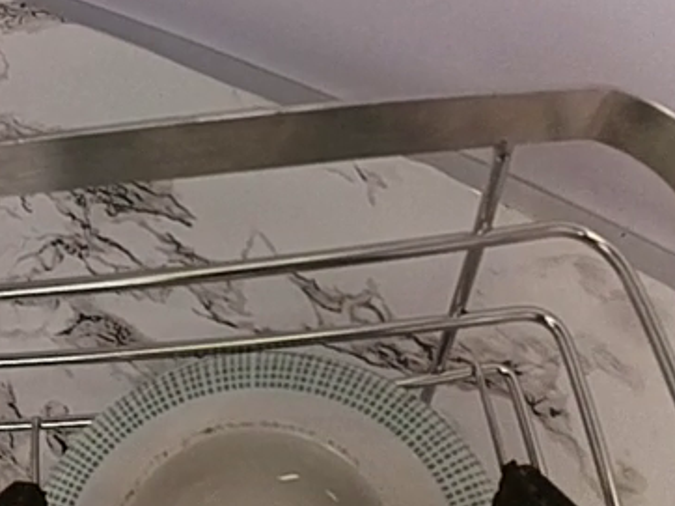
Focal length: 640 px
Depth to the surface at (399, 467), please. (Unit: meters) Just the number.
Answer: 0.105
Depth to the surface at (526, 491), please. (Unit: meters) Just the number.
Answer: 0.090
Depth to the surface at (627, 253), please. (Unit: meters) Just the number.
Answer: 0.231
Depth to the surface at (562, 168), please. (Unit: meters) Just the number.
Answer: 0.240
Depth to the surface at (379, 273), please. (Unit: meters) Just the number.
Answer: 0.217
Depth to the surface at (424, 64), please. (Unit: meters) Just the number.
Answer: 0.241
